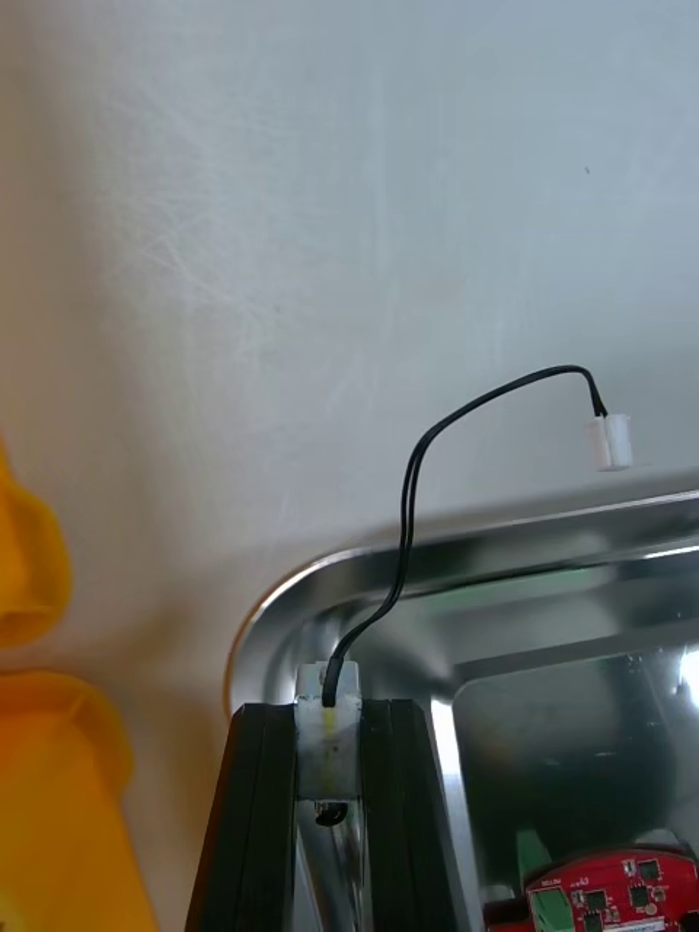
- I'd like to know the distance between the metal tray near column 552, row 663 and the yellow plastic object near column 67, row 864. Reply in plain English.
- The 3D distance between the metal tray near column 552, row 663 and the yellow plastic object near column 67, row 864 comes to 5.3 inches.
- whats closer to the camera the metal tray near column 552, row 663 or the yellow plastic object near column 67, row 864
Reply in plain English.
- Depth-wise, of the metal tray near column 552, row 663 and the yellow plastic object near column 67, row 864, the nearer is the yellow plastic object.
